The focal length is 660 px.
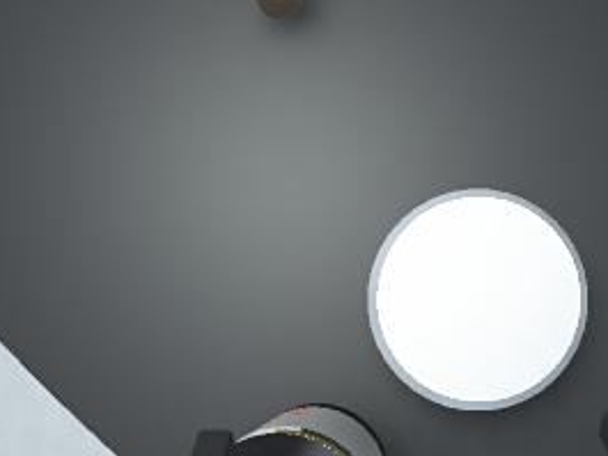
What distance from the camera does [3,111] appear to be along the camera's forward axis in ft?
1.068

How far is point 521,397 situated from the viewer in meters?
0.229

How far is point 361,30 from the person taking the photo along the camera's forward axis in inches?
11.67

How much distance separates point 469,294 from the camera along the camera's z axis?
23.6 cm

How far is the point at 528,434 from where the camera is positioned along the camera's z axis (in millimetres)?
257

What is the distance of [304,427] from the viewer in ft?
0.681

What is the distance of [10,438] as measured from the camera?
1.145 meters

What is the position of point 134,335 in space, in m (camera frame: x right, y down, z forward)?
(-0.079, 0.049, 0.293)

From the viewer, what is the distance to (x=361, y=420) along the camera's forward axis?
265 millimetres

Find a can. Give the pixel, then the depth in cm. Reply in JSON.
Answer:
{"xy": [478, 299], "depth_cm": 23.5}
